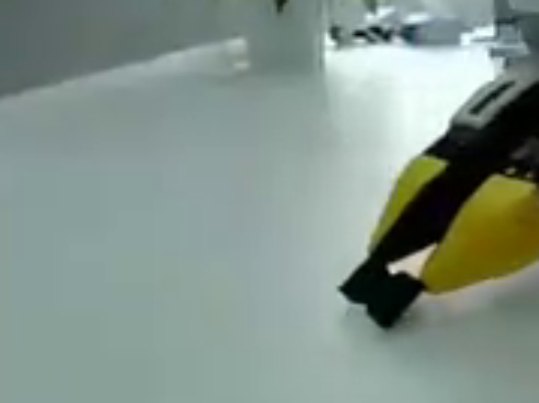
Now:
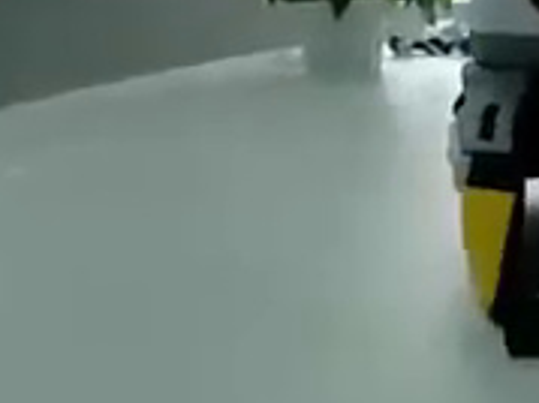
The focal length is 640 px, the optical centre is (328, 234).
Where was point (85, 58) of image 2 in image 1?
[24, 60]
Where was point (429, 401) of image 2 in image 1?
[421, 392]
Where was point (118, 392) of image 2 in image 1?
[108, 402]
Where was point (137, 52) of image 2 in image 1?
[75, 51]
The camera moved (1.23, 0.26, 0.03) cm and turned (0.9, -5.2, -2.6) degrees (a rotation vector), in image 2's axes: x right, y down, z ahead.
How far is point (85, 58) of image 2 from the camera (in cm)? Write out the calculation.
In image 1: (24, 60)
Lens distortion: too large to triangulate
Depth ~ 285.2 cm
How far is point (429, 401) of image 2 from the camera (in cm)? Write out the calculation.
In image 1: (421, 392)
Lens distortion: too large to triangulate
Depth ~ 17.6 cm
